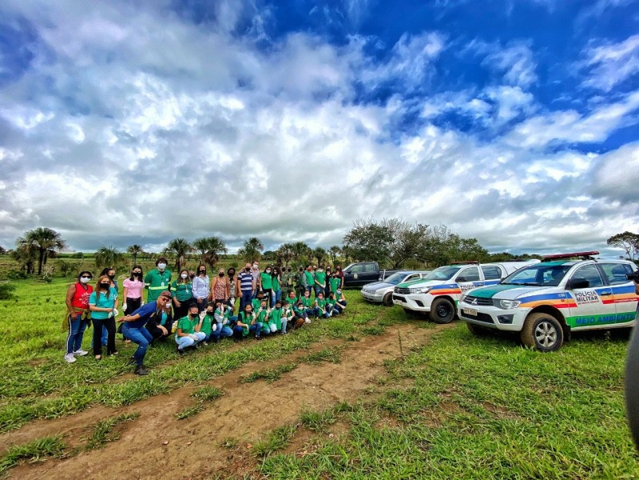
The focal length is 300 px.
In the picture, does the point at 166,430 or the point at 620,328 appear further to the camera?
the point at 620,328

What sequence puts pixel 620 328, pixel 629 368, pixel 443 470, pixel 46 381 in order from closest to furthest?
pixel 629 368
pixel 443 470
pixel 46 381
pixel 620 328

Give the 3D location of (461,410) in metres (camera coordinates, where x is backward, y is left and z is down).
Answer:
(-3.33, -1.58, 1.89)

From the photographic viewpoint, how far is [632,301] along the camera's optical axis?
215 inches

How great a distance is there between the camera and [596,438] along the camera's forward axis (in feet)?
8.80

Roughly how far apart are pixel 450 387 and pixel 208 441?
9.65 ft

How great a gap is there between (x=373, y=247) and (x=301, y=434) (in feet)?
95.5

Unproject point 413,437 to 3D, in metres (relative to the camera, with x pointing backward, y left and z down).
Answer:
(-2.87, -0.90, 1.89)

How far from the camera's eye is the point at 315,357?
5.44 meters

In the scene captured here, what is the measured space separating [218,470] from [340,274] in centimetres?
960

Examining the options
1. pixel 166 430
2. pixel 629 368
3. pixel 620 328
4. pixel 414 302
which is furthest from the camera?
pixel 414 302

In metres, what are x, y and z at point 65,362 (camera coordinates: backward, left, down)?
(-5.43, 4.60, 2.22)

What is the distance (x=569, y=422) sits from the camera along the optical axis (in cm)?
295

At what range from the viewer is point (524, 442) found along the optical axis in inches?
104

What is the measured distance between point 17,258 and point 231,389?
42239mm

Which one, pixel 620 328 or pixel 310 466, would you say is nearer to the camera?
pixel 310 466

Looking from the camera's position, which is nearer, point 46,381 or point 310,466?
point 310,466

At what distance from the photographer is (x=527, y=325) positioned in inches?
207

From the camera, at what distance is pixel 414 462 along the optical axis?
2.51 metres

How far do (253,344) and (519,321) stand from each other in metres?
5.17

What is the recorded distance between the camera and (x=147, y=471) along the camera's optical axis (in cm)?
256

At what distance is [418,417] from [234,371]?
9.67 ft

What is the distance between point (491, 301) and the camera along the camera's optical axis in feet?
18.5
